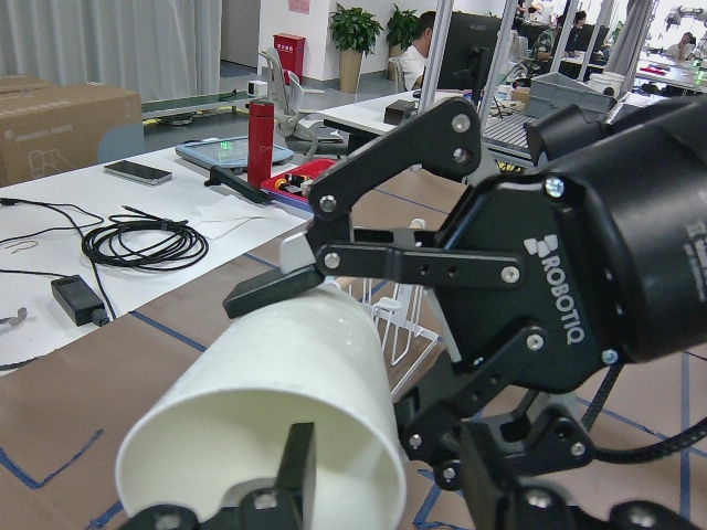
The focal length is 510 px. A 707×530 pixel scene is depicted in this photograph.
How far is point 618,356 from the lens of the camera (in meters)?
0.175

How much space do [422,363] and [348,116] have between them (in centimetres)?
166.2

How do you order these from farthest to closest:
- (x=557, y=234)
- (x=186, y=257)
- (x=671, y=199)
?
(x=186, y=257) > (x=557, y=234) > (x=671, y=199)

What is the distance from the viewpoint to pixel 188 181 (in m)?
1.342

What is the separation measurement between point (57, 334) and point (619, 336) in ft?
2.659

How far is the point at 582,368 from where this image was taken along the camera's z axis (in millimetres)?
179

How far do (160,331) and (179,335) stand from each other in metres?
0.026

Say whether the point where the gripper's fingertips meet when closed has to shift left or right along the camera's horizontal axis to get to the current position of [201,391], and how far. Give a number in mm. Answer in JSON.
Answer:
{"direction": "left", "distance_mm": 58}

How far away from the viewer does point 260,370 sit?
14.9cm

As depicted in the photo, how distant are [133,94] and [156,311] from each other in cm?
268.3

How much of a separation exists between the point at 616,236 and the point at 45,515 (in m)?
0.521

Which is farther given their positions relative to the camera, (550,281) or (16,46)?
(16,46)

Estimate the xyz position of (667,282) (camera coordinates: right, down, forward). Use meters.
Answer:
(0.089, 0.005, 0.147)

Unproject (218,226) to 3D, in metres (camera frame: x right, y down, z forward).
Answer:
(-0.314, -0.084, 1.147)

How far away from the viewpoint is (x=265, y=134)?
1.308m

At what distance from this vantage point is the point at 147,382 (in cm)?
60.9

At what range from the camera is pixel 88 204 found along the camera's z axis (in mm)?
1150

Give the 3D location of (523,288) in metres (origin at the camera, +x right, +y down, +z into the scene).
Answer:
(0.056, 0.008, 0.173)

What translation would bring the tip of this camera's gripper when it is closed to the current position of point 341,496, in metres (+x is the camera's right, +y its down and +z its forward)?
(-0.018, 0.024, 0.020)

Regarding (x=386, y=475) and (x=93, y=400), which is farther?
(x=93, y=400)

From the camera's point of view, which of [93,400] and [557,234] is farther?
[93,400]

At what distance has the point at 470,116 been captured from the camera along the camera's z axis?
16.0 centimetres

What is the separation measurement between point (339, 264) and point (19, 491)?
47.4 centimetres

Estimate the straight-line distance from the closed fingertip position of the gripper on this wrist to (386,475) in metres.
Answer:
0.017

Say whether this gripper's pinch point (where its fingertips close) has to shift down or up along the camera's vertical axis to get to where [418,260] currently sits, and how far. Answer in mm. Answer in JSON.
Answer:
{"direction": "up", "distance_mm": 60}

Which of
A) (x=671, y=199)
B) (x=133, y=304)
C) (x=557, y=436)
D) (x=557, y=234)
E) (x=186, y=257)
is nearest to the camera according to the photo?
(x=671, y=199)

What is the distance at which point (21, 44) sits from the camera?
3.046m
